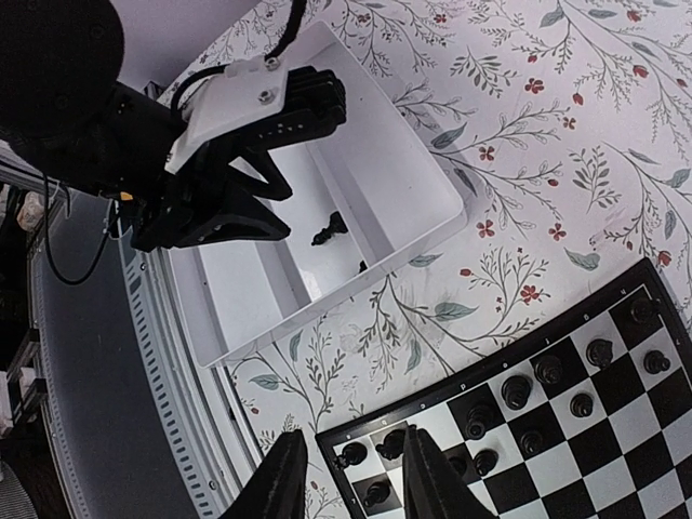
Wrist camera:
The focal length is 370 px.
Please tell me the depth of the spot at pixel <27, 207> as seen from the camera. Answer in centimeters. Its depth is about 63.9 cm.
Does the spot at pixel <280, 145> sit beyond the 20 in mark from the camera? no
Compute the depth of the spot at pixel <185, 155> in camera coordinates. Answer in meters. 0.168 m or so.
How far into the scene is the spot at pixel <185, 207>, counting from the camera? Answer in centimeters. The depth is 17.3 cm.
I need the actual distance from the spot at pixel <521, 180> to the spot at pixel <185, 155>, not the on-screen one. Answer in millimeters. 231 mm or so.
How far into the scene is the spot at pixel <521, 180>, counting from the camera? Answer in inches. Its depth is about 10.1 in.
